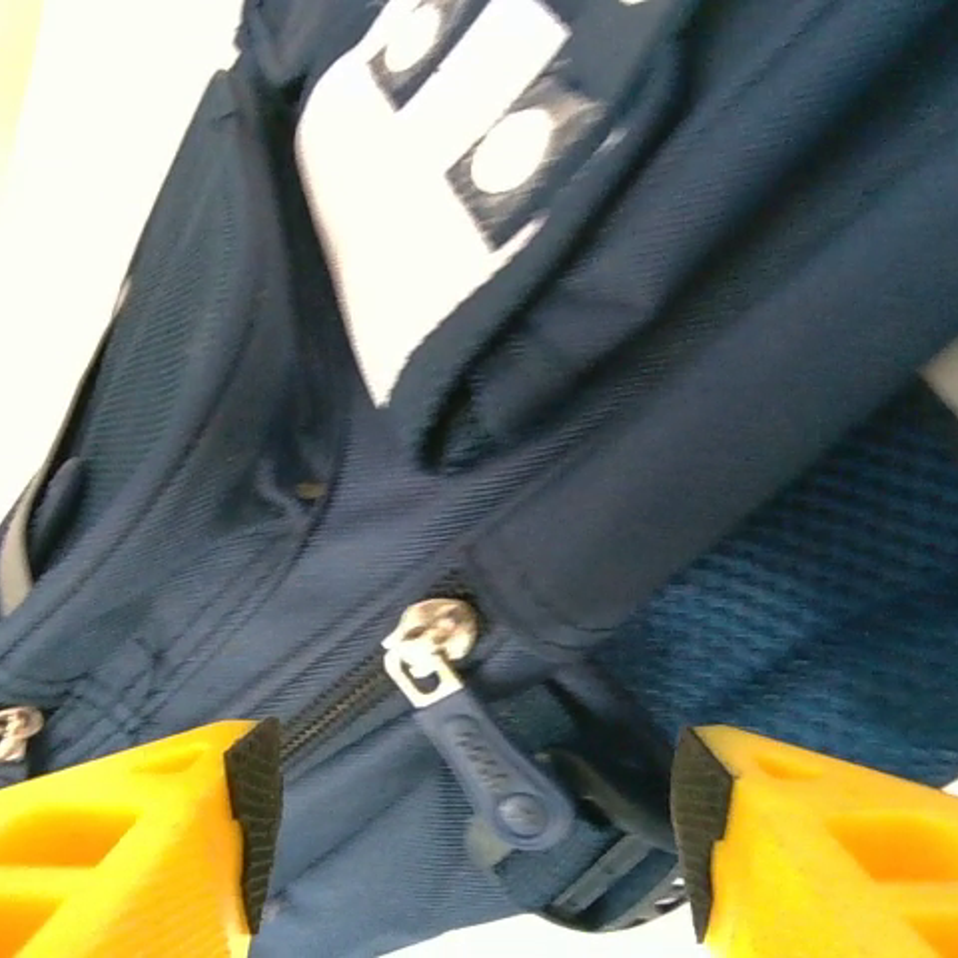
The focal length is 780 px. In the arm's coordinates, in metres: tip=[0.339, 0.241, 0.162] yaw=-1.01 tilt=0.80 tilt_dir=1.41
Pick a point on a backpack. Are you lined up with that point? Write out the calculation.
Backpack: at (593, 378)
Where the gripper would land if lowered vertically: (619, 700)
Error right in the picture ≈ 0.003 m
Error up in the picture ≈ 0.049 m
Picture right, in the arm's axes = (cos(yaw), sin(yaw)) = (cos(-1.01), sin(-1.01)) = (0.532, -0.847)
Picture up, in the arm's axes = (-sin(yaw), cos(yaw)) = (0.847, 0.532)
Move = error right × picture right + error up × picture up = 0.003 × (0.532, -0.847) + 0.049 × (0.847, 0.532) = (0.043, 0.024) m
Target = tip + move = (0.339, 0.241) + (0.043, 0.024) = (0.382, 0.265) m
Length of the move = √(0.043² + 0.024²) = 0.049 m
Lined up (within 0.02 m)? 0.049 ≥ 0.02, so no
